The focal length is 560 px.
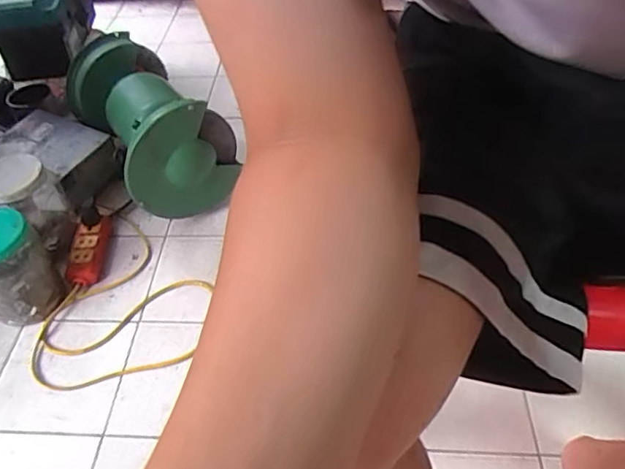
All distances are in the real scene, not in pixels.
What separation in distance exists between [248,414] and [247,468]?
0.018m

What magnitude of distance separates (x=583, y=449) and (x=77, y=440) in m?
0.654

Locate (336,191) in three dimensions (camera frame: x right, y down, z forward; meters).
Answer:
(0.010, -0.019, 0.252)

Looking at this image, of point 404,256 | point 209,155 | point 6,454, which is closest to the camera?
point 404,256

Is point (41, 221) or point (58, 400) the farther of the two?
point (41, 221)

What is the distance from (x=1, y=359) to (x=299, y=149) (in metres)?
0.814

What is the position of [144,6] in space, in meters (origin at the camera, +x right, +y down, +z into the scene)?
(-0.495, -0.670, 1.618)

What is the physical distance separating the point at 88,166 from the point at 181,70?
58.3cm

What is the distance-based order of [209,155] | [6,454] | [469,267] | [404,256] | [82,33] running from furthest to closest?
[82,33]
[209,155]
[6,454]
[469,267]
[404,256]

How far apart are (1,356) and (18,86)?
62.9 cm

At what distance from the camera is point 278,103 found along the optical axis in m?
0.259

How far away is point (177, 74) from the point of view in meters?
1.523

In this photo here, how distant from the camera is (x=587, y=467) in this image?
0.650 meters

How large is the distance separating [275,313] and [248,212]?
0.248ft

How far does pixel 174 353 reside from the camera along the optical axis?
34.39 inches

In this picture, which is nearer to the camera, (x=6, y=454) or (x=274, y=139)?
(x=274, y=139)

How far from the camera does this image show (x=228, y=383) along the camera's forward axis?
7.32 inches

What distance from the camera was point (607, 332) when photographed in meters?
0.458

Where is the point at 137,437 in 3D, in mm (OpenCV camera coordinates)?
(-247, 286, 778)

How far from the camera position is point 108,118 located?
1.026m

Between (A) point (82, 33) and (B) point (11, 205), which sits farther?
(A) point (82, 33)

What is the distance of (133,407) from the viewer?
31.84 inches

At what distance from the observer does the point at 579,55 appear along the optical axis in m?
0.247
